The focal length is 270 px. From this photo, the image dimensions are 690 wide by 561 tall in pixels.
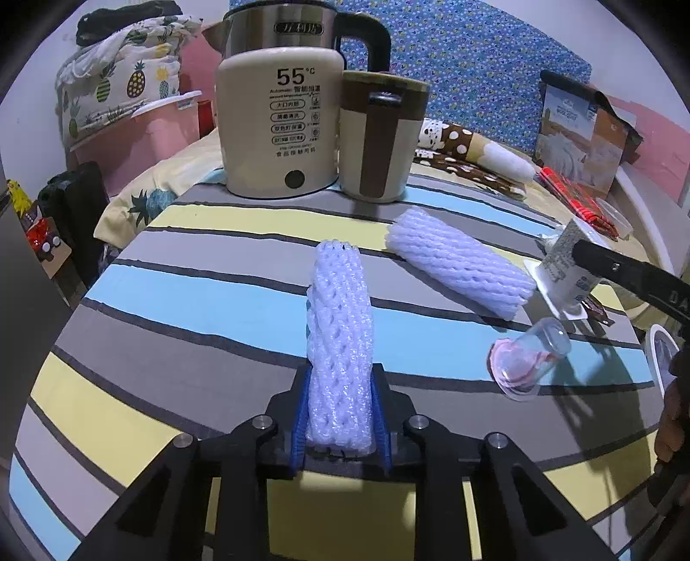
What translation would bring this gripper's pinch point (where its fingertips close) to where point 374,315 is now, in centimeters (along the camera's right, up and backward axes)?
(2.0, 2.7, -3.1)

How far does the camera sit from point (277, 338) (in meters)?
0.144

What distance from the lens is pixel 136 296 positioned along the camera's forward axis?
0.501 feet

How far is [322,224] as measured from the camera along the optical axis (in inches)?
8.80

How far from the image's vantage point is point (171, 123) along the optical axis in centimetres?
61.5

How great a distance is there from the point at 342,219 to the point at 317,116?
106 millimetres

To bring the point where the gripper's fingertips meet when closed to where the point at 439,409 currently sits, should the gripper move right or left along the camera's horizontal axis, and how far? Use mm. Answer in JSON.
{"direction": "right", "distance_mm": 50}

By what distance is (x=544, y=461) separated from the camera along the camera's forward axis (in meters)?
0.098

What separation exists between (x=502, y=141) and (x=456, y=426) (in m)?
1.515

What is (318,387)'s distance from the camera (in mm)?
102

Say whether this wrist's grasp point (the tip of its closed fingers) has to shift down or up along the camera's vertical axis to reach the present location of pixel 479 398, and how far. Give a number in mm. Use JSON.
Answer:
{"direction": "down", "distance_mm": 19}

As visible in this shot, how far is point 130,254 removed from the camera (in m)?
0.182

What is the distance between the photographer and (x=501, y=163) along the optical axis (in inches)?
20.23

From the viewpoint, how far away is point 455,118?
0.997 meters

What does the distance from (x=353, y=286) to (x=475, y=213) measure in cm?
22.6

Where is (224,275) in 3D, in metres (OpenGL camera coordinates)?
(-0.083, 0.019, -0.174)

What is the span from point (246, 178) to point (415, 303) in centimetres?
20.6

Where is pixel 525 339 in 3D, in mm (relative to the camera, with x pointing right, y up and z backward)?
(104, -21, -124)

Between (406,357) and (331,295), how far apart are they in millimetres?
56

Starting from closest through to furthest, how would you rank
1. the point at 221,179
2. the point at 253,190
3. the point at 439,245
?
the point at 439,245 < the point at 253,190 < the point at 221,179

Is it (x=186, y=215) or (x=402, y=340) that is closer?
(x=402, y=340)

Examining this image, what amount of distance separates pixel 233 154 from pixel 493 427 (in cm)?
31.0

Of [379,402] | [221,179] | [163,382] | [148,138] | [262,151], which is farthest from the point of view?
[148,138]

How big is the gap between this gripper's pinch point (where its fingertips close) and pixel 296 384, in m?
0.036

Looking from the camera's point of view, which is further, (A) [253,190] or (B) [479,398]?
(A) [253,190]

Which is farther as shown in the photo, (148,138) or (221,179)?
(148,138)

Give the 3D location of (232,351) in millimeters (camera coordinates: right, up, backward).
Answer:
(-60, -26, -136)
